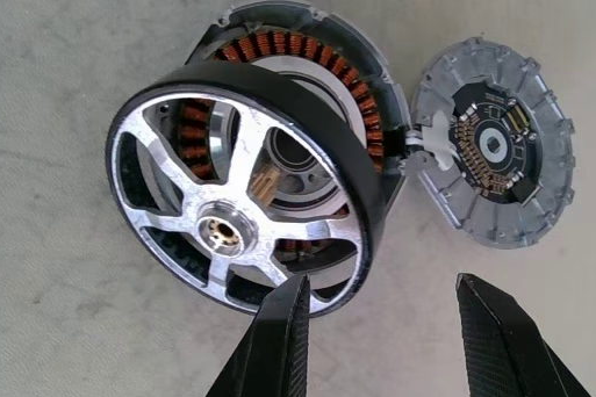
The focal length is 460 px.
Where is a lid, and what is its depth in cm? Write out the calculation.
Location: (494, 130)
Edge pixels: (437, 56), (548, 230)
Apparent size = √((548 - 437)² + (230 - 56)²) = 206 px
Physical size ≈ 8.8 cm
Distance = focal length · physical size / apparent size = 460 · 8.8 / 206 = 19.7 cm
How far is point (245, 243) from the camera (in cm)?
12.2
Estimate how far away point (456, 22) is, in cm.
22.0
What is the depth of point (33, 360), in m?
0.137
